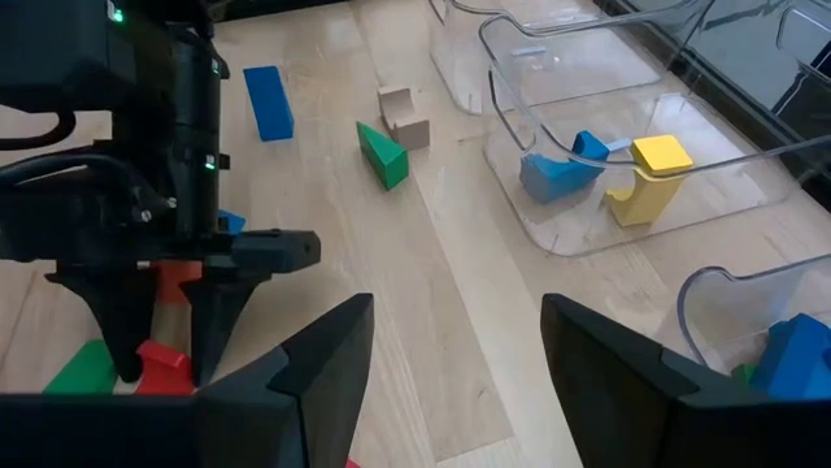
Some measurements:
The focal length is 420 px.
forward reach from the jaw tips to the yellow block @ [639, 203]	0.199 meters
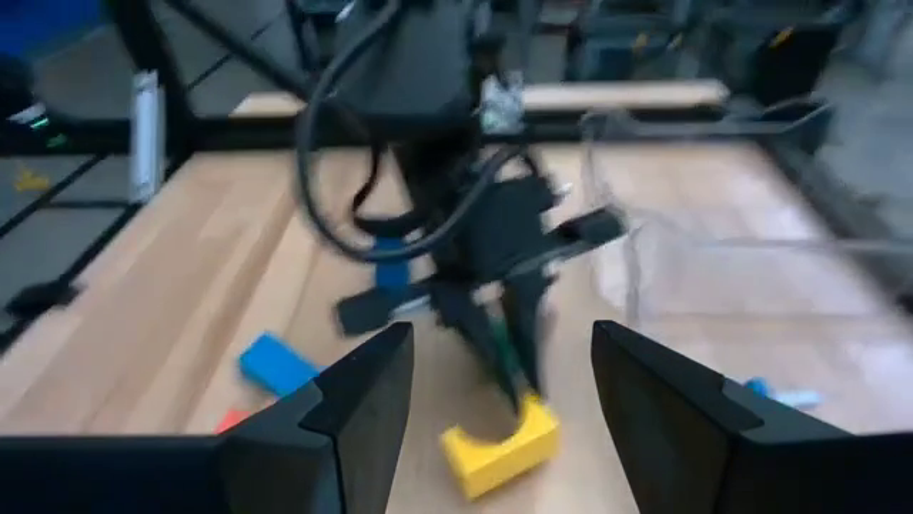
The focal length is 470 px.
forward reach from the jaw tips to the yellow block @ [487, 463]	0.107 meters
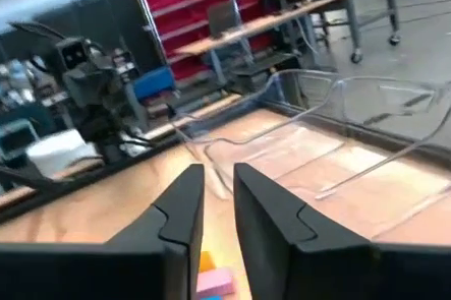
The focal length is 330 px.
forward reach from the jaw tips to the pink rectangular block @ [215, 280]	0.162 meters
